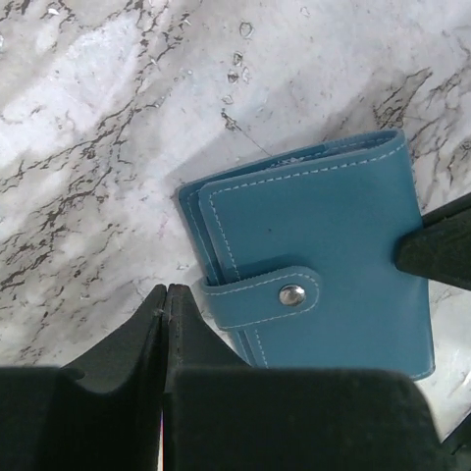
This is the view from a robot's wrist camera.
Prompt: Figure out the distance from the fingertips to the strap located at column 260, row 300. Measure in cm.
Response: 3.7 cm

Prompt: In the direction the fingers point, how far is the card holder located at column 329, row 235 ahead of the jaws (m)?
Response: 0.016 m

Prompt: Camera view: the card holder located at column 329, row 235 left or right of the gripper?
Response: right

